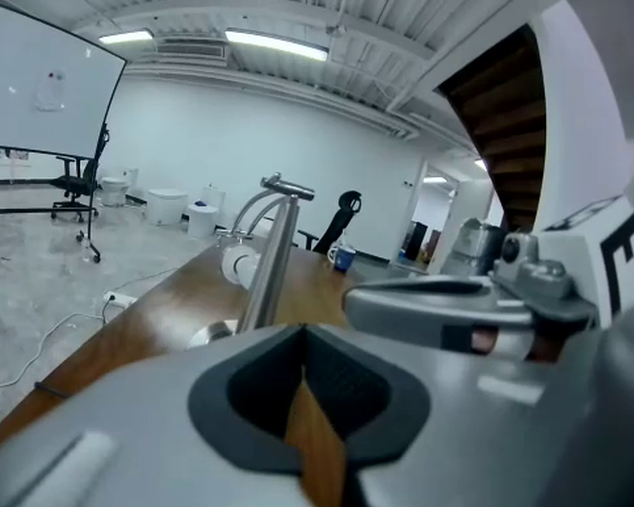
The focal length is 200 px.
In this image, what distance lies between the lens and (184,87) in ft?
7.098

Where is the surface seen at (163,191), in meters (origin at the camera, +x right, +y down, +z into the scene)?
(-2.234, -0.865, 2.295)

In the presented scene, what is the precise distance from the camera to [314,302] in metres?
0.495

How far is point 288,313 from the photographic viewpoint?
0.415 metres

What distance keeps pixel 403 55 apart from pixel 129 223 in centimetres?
369.1

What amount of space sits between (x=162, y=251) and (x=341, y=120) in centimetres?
305.3

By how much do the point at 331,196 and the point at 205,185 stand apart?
1.952 m

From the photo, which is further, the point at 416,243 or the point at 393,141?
the point at 416,243

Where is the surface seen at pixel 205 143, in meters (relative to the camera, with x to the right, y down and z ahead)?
(-1.737, -1.697, 2.510)

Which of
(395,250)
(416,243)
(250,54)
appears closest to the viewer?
(250,54)

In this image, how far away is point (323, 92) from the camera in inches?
87.76

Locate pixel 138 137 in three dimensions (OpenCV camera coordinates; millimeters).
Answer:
(-3069, -1939, 2258)

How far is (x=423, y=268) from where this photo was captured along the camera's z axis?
389.7cm

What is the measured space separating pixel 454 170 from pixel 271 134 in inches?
128.30

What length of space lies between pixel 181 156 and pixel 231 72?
1.534 m

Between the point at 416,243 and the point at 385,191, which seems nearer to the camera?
the point at 385,191

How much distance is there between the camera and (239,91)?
2344 mm

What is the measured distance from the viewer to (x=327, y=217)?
3.023 metres

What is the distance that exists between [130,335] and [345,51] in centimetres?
280.5

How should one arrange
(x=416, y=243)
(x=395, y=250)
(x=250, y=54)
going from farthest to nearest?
1. (x=416, y=243)
2. (x=395, y=250)
3. (x=250, y=54)

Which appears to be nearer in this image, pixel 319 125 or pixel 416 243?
pixel 319 125

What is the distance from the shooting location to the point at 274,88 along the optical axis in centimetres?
223.4

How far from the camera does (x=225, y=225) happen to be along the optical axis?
2.893 meters
